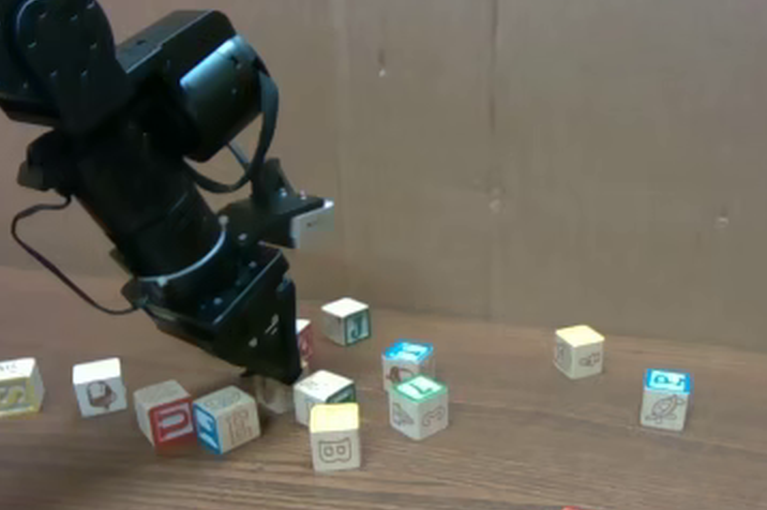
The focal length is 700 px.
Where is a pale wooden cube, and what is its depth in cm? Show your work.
Position in the image: (11, 384)
Edge pixels: (8, 360), (17, 415)
Apparent size = √((17 - 8)² + (415 - 360)²) = 56 px
Physical size ≈ 4.0 cm
Distance = focal length · physical size / apparent size = 700 · 4.0 / 56 = 50.0 cm
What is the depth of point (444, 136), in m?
0.60
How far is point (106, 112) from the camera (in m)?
0.33
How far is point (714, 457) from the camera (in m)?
0.45
